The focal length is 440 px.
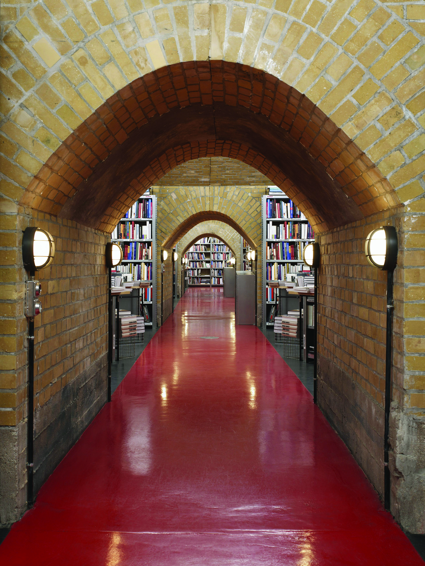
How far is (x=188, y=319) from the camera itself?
1173 cm

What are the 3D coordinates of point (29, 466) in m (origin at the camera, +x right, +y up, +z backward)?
(-1.03, -1.04, -2.52)

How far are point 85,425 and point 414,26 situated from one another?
3.62 m

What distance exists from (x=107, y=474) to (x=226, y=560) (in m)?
1.15

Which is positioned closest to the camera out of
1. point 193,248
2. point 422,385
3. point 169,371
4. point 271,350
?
point 422,385

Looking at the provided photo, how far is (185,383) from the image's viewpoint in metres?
5.22

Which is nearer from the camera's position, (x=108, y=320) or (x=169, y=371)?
(x=108, y=320)

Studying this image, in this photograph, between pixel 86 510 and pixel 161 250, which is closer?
pixel 86 510

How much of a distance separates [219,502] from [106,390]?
230cm

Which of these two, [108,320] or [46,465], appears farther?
[108,320]

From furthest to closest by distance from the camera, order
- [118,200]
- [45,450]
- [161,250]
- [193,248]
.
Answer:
1. [193,248]
2. [161,250]
3. [118,200]
4. [45,450]

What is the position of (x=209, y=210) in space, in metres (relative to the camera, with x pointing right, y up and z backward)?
(-0.07, 1.67, -10.21)

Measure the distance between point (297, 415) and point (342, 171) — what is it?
2.33 m

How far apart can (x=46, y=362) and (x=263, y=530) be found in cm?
164

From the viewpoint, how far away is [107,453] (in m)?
3.25

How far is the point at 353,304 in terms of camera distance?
128 inches

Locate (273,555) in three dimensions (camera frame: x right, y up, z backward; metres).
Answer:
(0.29, -1.29, -2.09)

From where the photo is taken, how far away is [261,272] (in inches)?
393

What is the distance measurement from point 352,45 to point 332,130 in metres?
0.43

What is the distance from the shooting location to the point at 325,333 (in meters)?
4.23

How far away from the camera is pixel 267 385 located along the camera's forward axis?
16.9 ft

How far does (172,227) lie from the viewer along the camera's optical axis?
1004 cm

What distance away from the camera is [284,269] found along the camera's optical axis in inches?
388
